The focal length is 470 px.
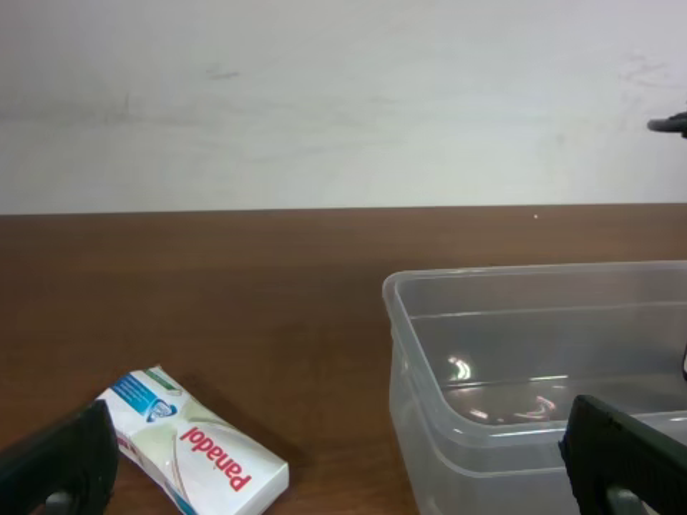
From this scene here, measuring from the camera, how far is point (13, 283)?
437mm

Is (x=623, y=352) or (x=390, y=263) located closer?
(x=623, y=352)

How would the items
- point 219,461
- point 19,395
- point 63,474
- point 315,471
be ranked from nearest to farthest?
1. point 63,474
2. point 219,461
3. point 315,471
4. point 19,395

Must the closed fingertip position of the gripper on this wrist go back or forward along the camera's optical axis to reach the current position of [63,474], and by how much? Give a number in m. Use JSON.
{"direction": "back", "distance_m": 0.018}

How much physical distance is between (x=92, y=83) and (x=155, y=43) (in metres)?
0.085

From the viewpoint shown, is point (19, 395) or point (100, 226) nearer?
point (19, 395)

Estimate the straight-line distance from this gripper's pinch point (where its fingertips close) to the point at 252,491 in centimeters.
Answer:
16.7

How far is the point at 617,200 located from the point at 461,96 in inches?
12.27

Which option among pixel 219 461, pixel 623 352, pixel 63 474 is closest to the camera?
pixel 63 474

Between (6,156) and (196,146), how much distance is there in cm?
21.7

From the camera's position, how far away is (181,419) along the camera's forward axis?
0.862 feet

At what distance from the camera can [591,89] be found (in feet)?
2.008

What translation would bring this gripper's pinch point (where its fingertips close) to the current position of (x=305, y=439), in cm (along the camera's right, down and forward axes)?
(-2.4, 8.4, 20.4)

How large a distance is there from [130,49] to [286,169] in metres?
0.217

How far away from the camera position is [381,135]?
1.952 ft

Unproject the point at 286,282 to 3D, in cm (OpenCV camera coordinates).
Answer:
(-5.6, 2.5, 46.4)

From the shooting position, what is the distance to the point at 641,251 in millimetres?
571

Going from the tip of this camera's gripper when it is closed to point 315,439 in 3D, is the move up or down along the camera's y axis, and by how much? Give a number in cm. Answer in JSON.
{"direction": "down", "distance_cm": 8.4}

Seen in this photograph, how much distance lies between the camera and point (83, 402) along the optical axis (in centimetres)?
31.7

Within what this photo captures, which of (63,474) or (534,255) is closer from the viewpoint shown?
(63,474)

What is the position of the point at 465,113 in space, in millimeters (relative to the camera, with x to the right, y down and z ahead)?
(158, -186, 600)

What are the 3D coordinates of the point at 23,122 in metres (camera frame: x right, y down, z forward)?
(-0.363, -0.154, 0.524)

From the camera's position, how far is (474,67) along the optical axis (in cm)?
57.5

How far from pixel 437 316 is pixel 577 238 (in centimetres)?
37.8

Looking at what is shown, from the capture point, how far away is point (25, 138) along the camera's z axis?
532 millimetres

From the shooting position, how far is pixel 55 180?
1.833 ft

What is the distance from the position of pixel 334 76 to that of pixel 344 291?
0.267 metres
